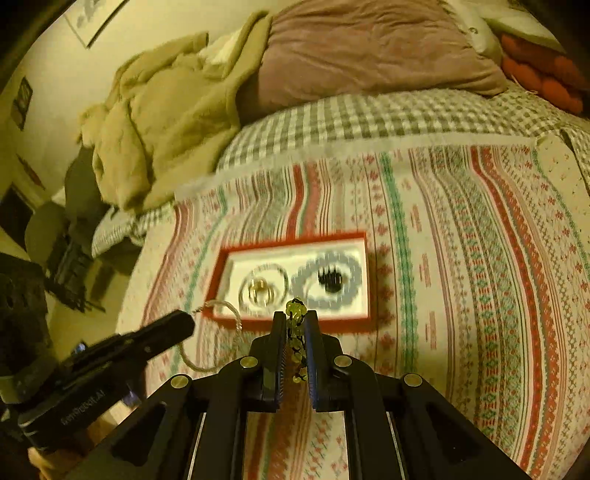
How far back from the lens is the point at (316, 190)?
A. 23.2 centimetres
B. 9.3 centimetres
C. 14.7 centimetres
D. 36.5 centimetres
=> D.
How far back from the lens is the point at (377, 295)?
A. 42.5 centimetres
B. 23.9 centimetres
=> B.
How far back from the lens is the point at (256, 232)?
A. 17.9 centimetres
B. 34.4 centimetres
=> B.
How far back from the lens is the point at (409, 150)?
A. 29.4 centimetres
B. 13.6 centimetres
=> A.
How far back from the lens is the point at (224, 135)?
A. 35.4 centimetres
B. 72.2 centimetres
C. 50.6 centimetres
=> C.
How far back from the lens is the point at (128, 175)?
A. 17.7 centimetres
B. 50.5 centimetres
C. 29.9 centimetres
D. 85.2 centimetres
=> B.
